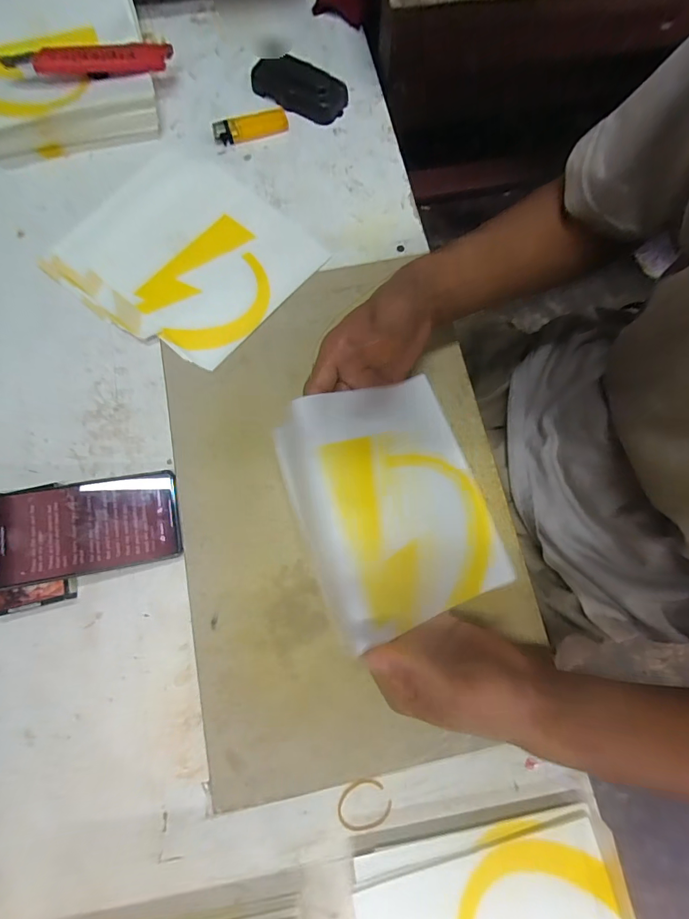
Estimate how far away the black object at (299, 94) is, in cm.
44.4
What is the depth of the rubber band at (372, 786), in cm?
30.1
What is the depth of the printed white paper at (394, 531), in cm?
29.0
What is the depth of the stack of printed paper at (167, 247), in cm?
39.9
